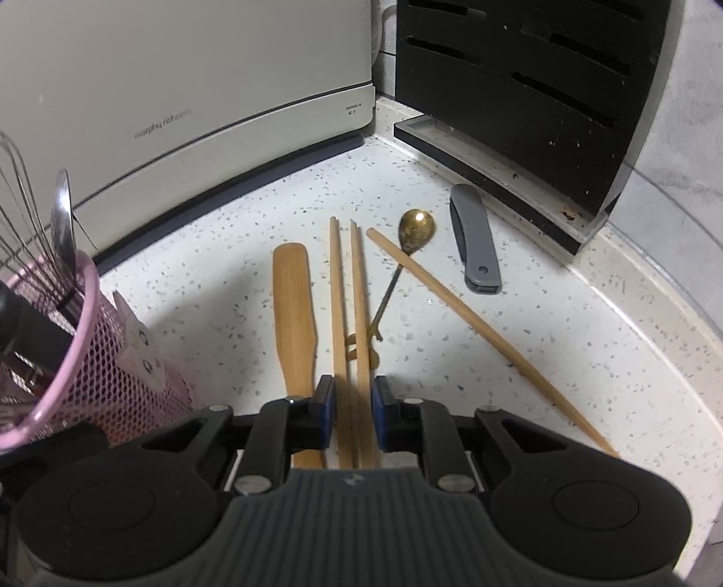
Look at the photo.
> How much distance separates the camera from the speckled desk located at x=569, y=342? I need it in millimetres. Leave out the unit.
184
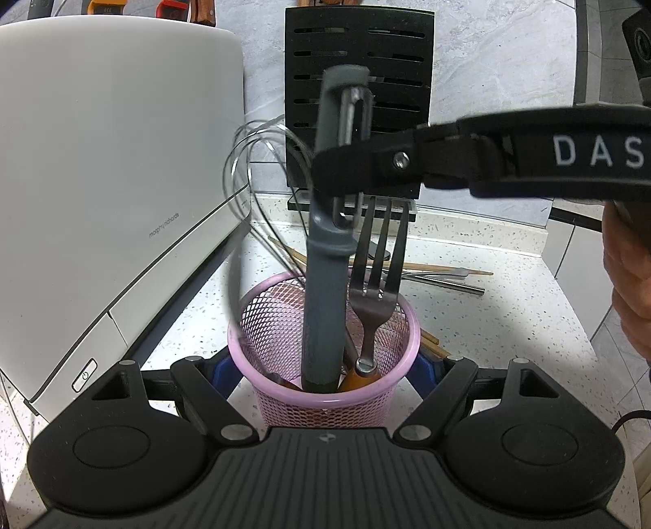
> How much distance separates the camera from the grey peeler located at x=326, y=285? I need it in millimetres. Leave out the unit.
104
